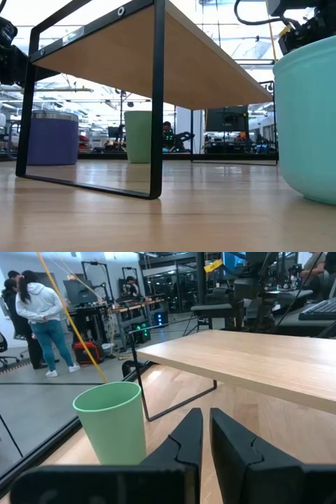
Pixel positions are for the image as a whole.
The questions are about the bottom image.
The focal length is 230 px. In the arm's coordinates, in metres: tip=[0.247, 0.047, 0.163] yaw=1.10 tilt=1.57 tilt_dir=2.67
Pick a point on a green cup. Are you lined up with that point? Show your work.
Green cup: pixel (110, 422)
Where the gripper would land if lowered vertically: (211, 475)
Offset right in the image ≈ -0.107 m
Offset up in the image ≈ 0.137 m
Image right, in the arm's axes = (cos(yaw), sin(yaw)) = (cos(1.10), sin(1.10)) = (0.454, 0.891)
Image up, in the arm's axes = (-sin(yaw), cos(yaw)) = (-0.891, 0.454)
Move = offset right × image right + offset up × image up = -0.107 × (0.454, 0.891) + 0.137 × (-0.891, 0.454) = (-0.171, -0.033) m
New position = tip + move = (0.247, 0.047) + (-0.171, -0.033) = (0.076, 0.014) m
Distance to move = √((-0.171)² + (-0.033)²) = 0.174 m
Lined up (within 0.02 m)? 0.174 ≥ 0.02, so no
